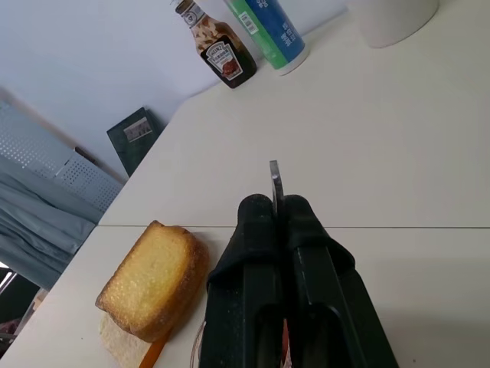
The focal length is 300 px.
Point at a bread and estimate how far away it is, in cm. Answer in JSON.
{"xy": [155, 283], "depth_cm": 28.5}
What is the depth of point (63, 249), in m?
1.290
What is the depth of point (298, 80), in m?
0.425
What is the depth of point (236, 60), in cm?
54.9
